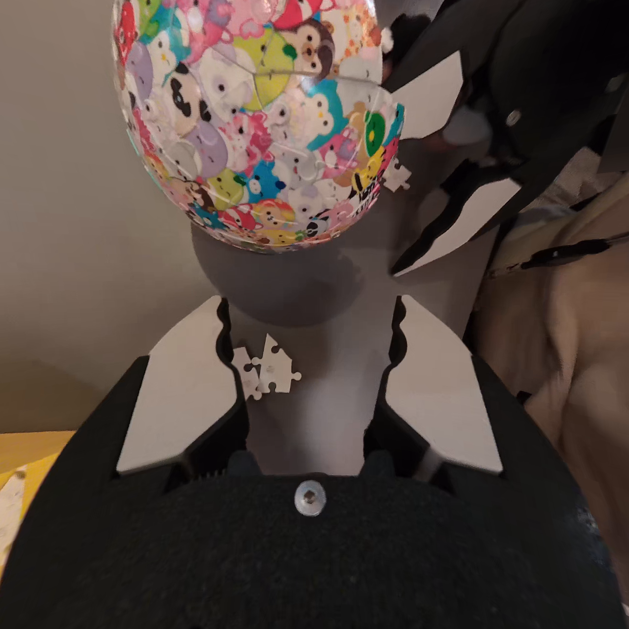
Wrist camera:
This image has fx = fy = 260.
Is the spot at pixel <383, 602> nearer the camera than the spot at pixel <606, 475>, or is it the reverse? spot at pixel <383, 602>
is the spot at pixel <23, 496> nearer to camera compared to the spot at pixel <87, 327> Yes.
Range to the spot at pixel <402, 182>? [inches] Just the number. 8.9
